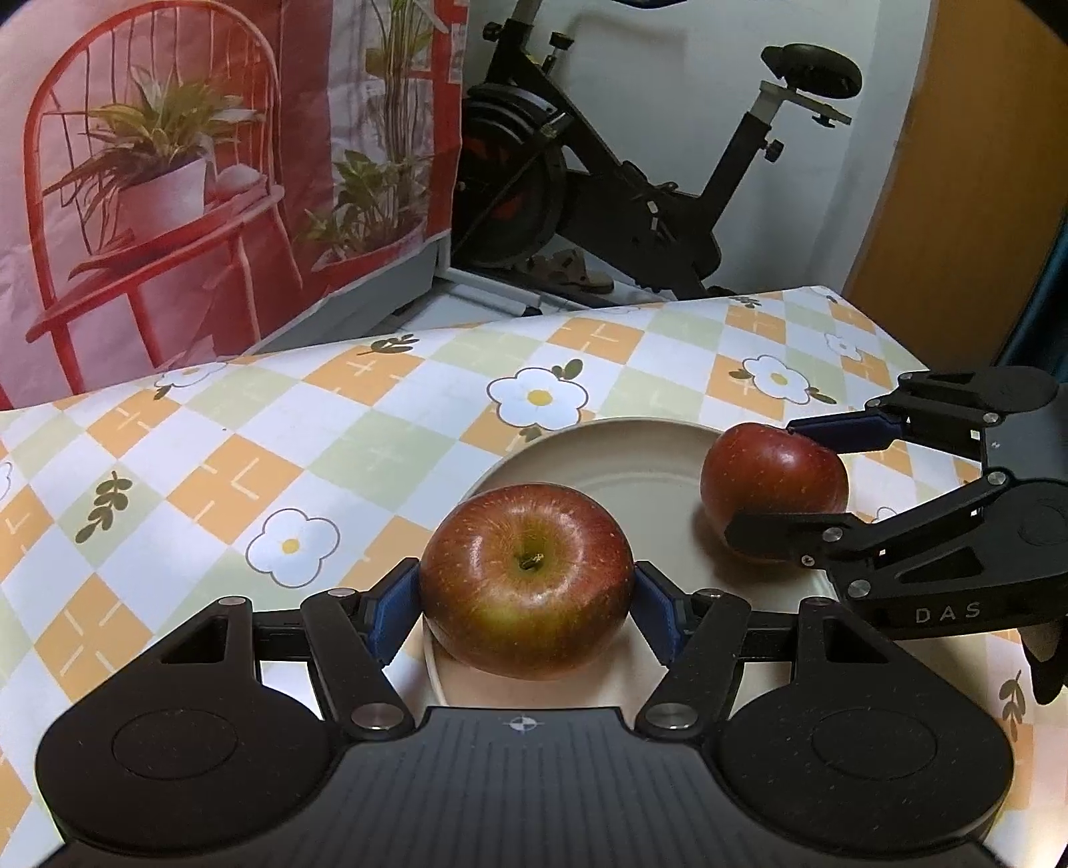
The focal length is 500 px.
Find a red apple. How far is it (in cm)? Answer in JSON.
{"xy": [528, 571], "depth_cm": 12.9}
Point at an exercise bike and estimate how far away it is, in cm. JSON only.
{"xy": [517, 194], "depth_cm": 110.0}
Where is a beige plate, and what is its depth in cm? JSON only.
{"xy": [639, 468], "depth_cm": 23.5}
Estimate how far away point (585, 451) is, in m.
0.227
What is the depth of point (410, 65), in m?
0.731
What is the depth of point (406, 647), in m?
0.174
